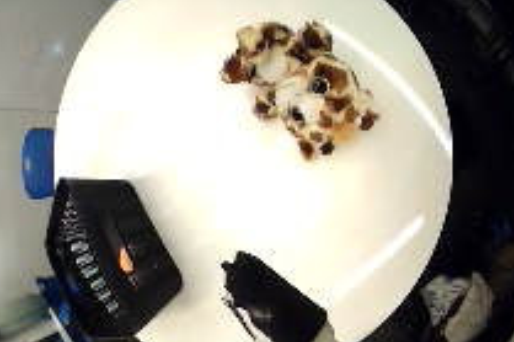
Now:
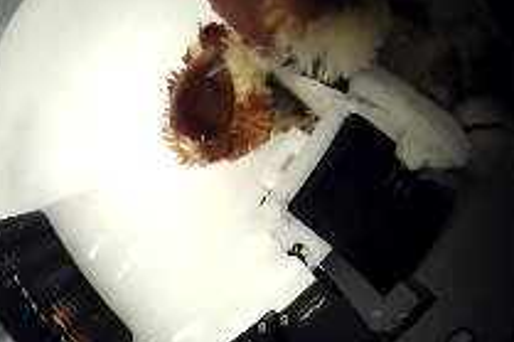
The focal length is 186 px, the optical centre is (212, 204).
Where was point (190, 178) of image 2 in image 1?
[243, 146]
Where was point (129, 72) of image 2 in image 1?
[207, 88]
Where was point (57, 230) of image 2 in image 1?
[140, 193]
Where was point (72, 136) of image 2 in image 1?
[165, 126]
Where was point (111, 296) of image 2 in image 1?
[175, 243]
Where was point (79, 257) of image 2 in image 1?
[155, 212]
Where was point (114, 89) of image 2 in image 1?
[197, 98]
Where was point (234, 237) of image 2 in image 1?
[270, 181]
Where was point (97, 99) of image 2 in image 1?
[185, 103]
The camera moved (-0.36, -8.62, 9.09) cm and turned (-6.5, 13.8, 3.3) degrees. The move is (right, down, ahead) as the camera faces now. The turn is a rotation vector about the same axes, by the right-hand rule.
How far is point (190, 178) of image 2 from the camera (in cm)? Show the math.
In image 1: (243, 146)
Lens distortion: small
With the camera's turn undone = (243, 146) rotated by (6.5, -13.8, -3.3) degrees = (194, 122)
Shift in y = 122 − 178 = -56 px
Pixels from centre = 122 − 204 = -82 px
Depth = (focal length × move down − pixels from centre × move ahead) ÷ shift = (186 × (-8.62) − (-82) × 9.09) ÷ (-56) = (-1603.32 − (-745.38)) ÷ (-56) = -857.94 ÷ (-56) = 15.3 cm
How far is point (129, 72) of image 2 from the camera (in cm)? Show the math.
In image 1: (207, 88)
Lens distortion: too large to triangulate
Depth by eye ≈ 13.5 cm
